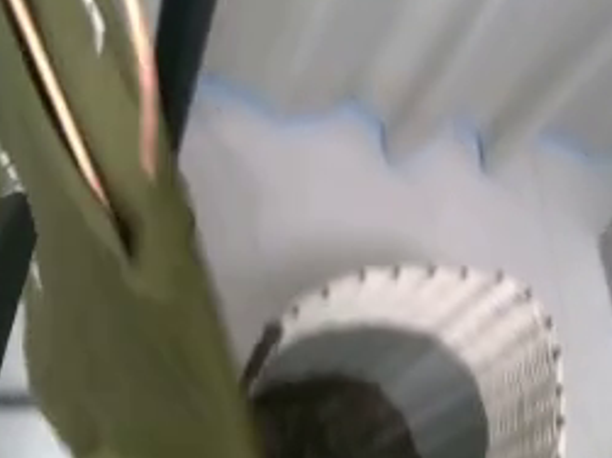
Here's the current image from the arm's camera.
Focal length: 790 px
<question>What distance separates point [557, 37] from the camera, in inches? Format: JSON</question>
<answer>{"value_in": 47.5}</answer>
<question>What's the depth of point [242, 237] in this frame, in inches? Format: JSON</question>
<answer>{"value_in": 50.9}</answer>
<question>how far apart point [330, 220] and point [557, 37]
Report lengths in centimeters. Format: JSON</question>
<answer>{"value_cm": 46.1}</answer>
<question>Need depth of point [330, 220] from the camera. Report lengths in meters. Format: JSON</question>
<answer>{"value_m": 1.363}</answer>
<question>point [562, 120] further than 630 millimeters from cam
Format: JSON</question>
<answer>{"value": true}</answer>
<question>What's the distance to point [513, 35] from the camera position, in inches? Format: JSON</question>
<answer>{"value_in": 46.8}</answer>
